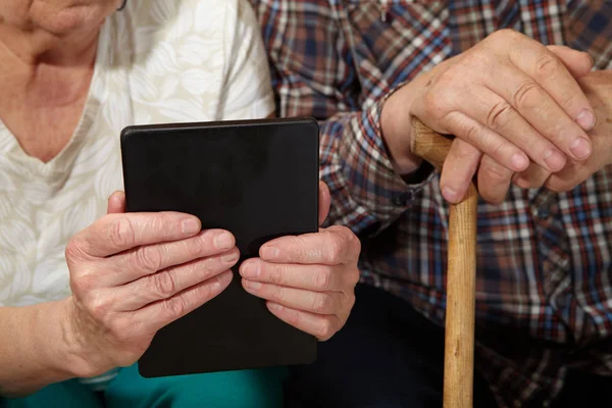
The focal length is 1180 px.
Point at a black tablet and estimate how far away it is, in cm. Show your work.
Position in the image: (234, 202)
Endpoints: (225, 122), (230, 369)
Size in the image = sqrt((230 - 225)**2 + (369 - 122)**2) = 247 px
Real size ~ 19.3 cm
Distance = focal length * real size / size in the image = 1180 * 19.3 / 247 = 92.2 cm
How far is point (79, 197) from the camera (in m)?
1.114
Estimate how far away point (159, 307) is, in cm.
91.8
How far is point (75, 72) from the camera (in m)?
1.120
